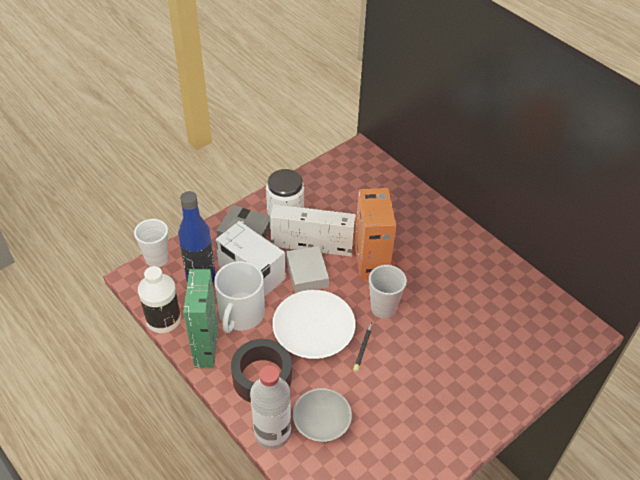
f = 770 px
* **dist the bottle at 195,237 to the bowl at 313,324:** 0.9 feet
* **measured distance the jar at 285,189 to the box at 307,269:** 0.6 feet
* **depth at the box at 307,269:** 5.0 feet
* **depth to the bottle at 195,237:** 4.7 feet
